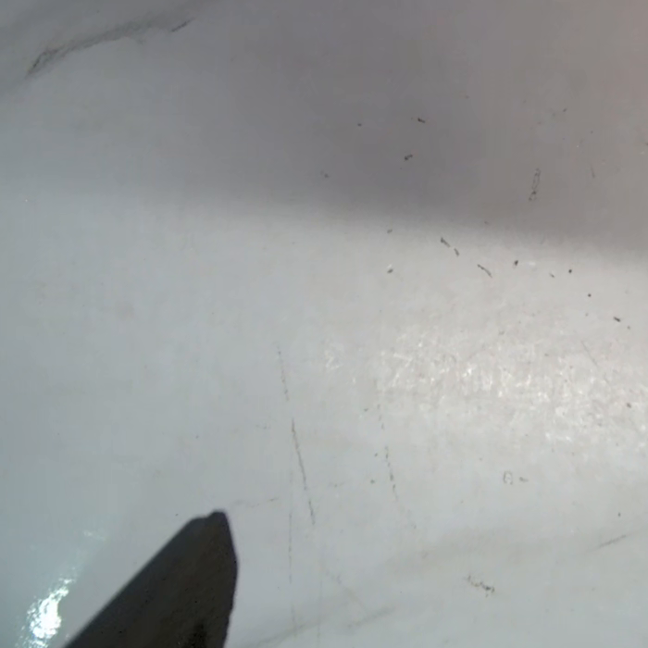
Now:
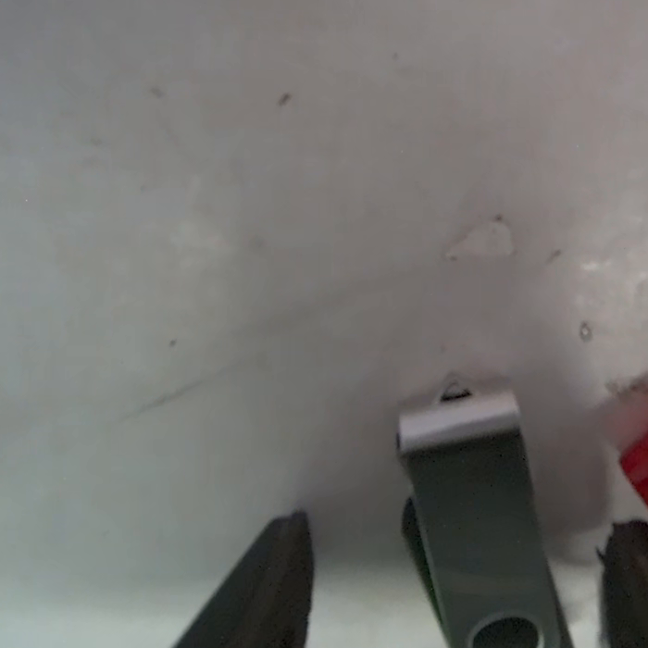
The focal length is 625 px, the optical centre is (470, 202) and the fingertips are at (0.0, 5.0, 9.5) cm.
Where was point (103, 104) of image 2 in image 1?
[605, 410]
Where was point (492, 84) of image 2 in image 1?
out of view
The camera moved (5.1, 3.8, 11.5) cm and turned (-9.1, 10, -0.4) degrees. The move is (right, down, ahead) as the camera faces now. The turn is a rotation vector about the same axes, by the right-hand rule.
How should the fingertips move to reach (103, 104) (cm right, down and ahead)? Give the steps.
Match in image 1: (605, 410)
Lens distortion: small
Corrected for the turn = (605, 410) rotated by (9.1, -10, 0.4) degrees = (490, 302)
Disparity in x = 490 - 103 = 387 px
Pixels from centre = 490 - 470 = 20 px
Depth = (focal length * move right - pixels from centre * move ahead) / disparity = (625 * 5.1 - 20 * 11.5) / 387 = (3187.5 - 230) / 387 = 2957.5 / 387 = 7.6 cm
Right of the camera = (x - centre x) * depth / focal length = (103 - 470) * 7.6 / 625 = -4.5 cm
Down from the camera = (y - centre y) * depth / focal length = (104 - 202) * 7.6 / 625 = -1.2 cm
From the fingertips = (right, down, depth) - fingertips = (-4.5, -1.2, 7.6) - (0.0, 5.0, 9.5) = (-4.5, -6.2, -1.9) cm
Between the fingers? no
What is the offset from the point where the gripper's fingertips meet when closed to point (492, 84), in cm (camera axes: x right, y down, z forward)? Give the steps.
Match in image 1: out of view, so can't triangulate
Estimated depth ≈ 7.9 cm
Right of the camera = (x - centre x) * depth / focal length = (492 - 470) * 7.9 / 625 = 0.3 cm
Down from the camera = (y - centre y) * depth / focal length = (84 - 202) * 7.9 / 625 = -1.5 cm
From the fingertips = (right, down, depth) - fingertips = (0.3, -1.5, 7.9) - (0.0, 5.0, 9.5) = (0.3, -6.5, -1.6) cm
Between the fingers? no
